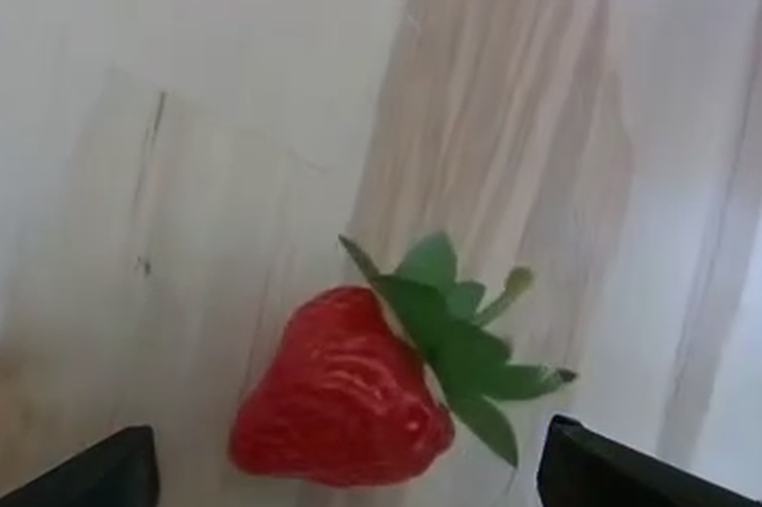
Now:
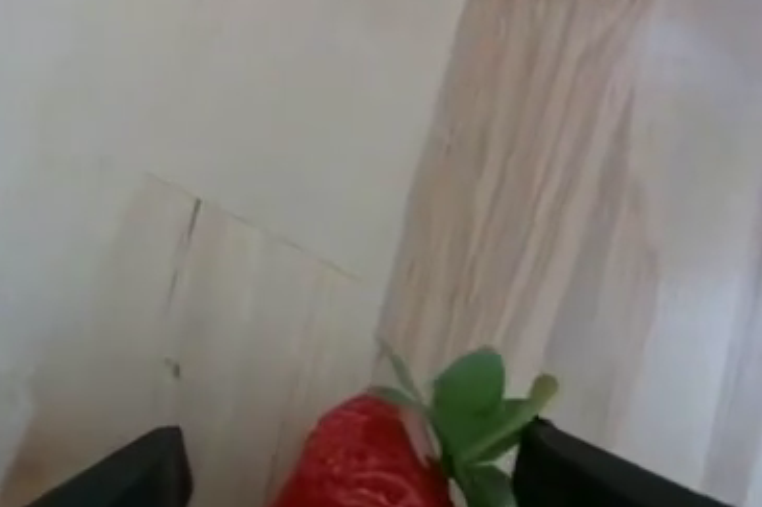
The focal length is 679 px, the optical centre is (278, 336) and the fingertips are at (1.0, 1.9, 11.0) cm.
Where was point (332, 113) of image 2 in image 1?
[299, 3]
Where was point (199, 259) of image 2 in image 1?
[166, 156]
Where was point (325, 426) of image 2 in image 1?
[303, 315]
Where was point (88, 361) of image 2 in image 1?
[57, 262]
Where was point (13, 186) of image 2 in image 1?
out of view
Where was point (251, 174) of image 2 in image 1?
[216, 67]
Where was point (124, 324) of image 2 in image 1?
[92, 223]
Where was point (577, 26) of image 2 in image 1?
out of view
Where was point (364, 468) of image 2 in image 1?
[341, 352]
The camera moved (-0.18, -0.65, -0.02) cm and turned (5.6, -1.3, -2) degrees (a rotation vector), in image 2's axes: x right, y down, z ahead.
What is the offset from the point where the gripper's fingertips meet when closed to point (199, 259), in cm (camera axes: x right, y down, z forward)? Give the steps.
Same point in image 1: (166, 156)
Lens distortion: small
Corrected for the turn = (166, 156) rotated by (-5.6, 1.3, 2) degrees = (189, 223)
Disparity in y = 223 - 259 = -36 px
Pixels from centre = 223 - 336 = -113 px
Depth = (focal length * move down - pixels from centre * move ahead) / disparity = (679 * (-0.65) - (-113) * (-0.02)) / (-36) = (-441.35 - 2.26) / (-36) = -443.61 / (-36) = 12.3 cm
Right of the camera = (x - centre x) * depth / focal length = (199 - 278) * 12.3 / 679 = -1.4 cm
Down from the camera = (y - centre y) * depth / focal length = (259 - 336) * 12.3 / 679 = -1.4 cm
From the fingertips = (right, down, depth) - fingertips = (-1.4, -1.4, 12.3) - (1.0, 1.9, 11.0) = (-2.4, -3.3, 1.3) cm
Between the fingers? no
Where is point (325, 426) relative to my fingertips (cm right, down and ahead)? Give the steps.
Same point in image 1: (303, 315)
Lens distortion: small
Corrected for the turn = (303, 315) rotated by (-5.6, 1.3, 2) degrees = (318, 383)
Disparity in y = 383 - 426 = -43 px
Pixels from centre = 383 - 336 = 47 px
Depth = (focal length * move down - pixels from centre * move ahead) / disparity = (679 * (-0.65) - 47 * (-0.02)) / (-43) = (-441.35 - (-0.94)) / (-43) = -440.41 / (-43) = 10.2 cm
Right of the camera = (x - centre x) * depth / focal length = (325 - 278) * 10.2 / 679 = 0.7 cm
Down from the camera = (y - centre y) * depth / focal length = (426 - 336) * 10.2 / 679 = 1.4 cm
From the fingertips = (right, down, depth) - fingertips = (0.7, 1.4, 10.2) - (1.0, 1.9, 11.0) = (-0.3, -0.5, -0.8) cm
Between the fingers? yes
